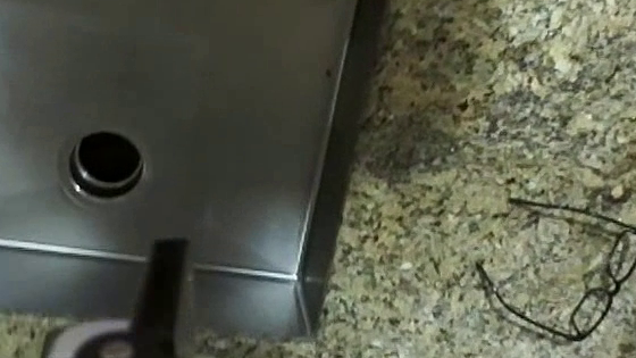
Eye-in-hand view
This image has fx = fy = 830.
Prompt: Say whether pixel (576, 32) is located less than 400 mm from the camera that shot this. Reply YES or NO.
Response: NO

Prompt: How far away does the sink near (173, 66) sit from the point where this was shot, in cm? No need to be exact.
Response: 96

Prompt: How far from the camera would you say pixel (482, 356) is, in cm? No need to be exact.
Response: 99

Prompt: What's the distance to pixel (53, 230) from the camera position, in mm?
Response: 1016

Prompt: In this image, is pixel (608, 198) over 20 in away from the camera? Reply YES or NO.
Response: YES

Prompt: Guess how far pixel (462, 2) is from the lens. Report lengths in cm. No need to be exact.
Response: 82

